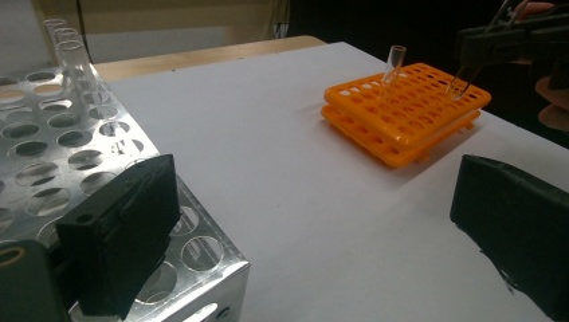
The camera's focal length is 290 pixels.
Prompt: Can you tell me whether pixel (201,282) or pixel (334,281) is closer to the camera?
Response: Pixel (201,282) is nearer.

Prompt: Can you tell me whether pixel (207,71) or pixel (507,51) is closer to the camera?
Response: Pixel (507,51) is nearer.

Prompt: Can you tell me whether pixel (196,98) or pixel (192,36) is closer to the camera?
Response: Pixel (196,98) is nearer.

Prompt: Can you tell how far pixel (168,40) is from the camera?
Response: 156.1 centimetres, roughly.

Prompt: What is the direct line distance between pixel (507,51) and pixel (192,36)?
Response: Roughly 168.0 centimetres in a straight line.

